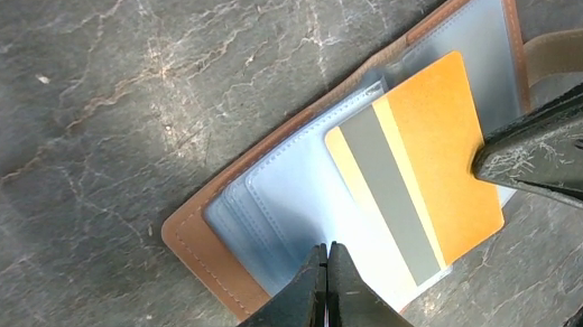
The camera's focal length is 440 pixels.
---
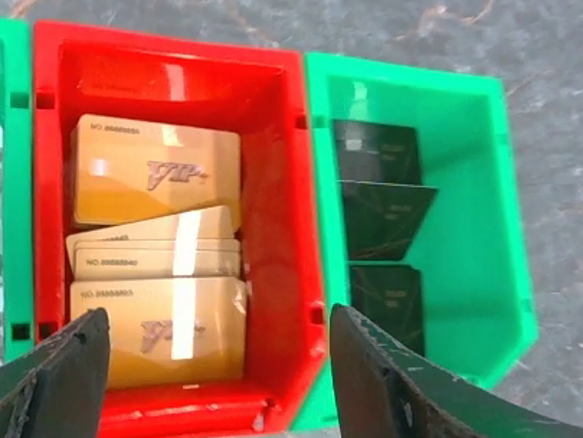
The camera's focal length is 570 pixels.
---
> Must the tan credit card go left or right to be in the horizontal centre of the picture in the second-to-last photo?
left
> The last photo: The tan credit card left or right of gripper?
left
